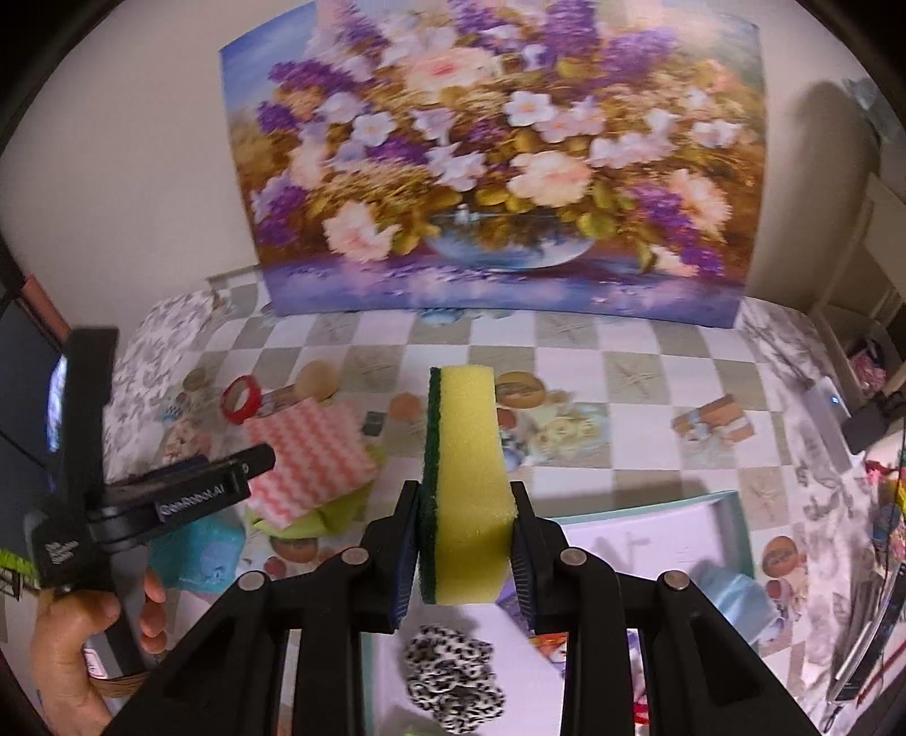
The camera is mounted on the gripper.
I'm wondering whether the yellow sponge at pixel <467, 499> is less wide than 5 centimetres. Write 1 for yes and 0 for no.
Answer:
1
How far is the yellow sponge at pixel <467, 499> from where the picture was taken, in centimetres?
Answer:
Estimated at 9.6 centimetres.
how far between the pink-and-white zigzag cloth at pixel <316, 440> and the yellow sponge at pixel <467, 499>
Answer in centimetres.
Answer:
The distance is about 21.9 centimetres.
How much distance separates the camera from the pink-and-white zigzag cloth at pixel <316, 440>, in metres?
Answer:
Close to 0.277 metres.
